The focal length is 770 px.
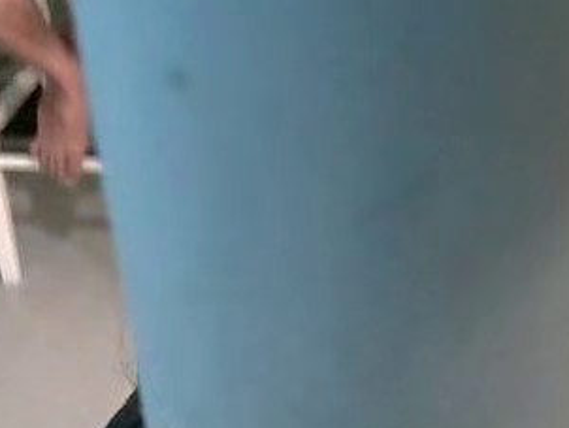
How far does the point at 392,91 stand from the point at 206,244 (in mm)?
15

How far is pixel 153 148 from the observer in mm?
45

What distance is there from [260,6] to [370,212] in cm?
1.2

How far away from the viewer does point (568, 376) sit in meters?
0.041

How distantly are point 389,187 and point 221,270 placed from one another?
1.2 centimetres

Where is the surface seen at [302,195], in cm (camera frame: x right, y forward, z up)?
(0.1, 4.0, 0.1)

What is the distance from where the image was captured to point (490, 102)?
0.036 meters

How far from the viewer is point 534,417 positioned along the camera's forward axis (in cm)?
4.2

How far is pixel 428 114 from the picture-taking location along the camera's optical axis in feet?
0.120

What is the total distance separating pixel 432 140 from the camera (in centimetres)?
3.7

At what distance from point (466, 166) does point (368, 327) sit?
0.011 m

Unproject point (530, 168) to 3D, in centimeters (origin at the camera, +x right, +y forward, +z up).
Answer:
(1.2, 3.7, 0.2)

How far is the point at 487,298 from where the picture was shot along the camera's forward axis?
4.0 centimetres

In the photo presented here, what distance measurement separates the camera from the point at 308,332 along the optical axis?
0.141ft

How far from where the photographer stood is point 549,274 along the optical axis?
0.039 meters

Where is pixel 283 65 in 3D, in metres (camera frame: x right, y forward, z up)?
(0.000, 0.038, 0.007)
